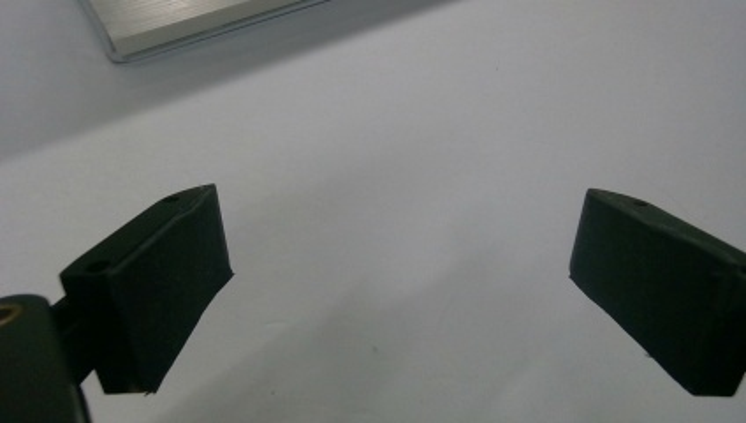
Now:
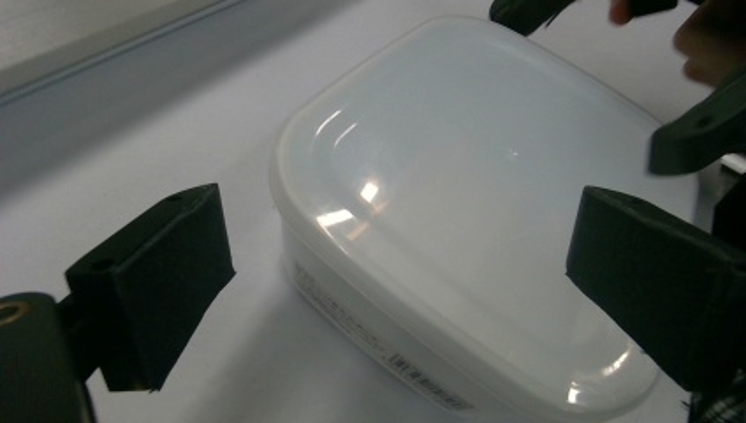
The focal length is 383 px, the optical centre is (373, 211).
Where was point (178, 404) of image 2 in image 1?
[433, 148]
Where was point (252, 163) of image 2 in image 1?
[483, 44]
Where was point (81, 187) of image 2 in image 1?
[377, 40]
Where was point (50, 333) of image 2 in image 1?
on the gripper
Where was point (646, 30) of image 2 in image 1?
out of view
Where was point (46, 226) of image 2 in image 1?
[359, 54]
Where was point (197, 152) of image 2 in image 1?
[446, 34]
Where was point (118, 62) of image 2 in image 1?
out of view
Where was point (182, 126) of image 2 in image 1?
[436, 19]
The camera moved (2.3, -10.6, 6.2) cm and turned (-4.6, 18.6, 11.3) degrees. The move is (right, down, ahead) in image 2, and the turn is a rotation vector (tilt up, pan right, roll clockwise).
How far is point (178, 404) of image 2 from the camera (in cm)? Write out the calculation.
In image 1: (433, 148)
Lens distortion: small
Without the rotation = (433, 148) rotated by (4.6, -18.6, -11.3) degrees = (291, 117)
Shift in y = 117 − 404 = -287 px
Pixels from centre = 117 − 211 = -94 px
Depth = (focal length × move down − pixels from centre × move ahead) ÷ shift = (383 × (-10.6) − (-94) × 6.2) ÷ (-287) = (-4059.8 − (-582.8)) ÷ (-287) = -3477 ÷ (-287) = 12.1 cm
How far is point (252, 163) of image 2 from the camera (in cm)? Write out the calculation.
In image 1: (483, 44)
Lens distortion: small
Without the rotation = (483, 44) rotated by (4.6, -18.6, -11.3) degrees = (320, 4)
Shift in y = 4 − 163 = -159 px
Pixels from centre = 4 − 211 = -207 px
Depth = (focal length × move down − pixels from centre × move ahead) ÷ shift = (383 × (-10.6) − (-207) × 6.2) ÷ (-159) = (-4059.8 − (-1283.4)) ÷ (-159) = -2776.4 ÷ (-159) = 17.5 cm
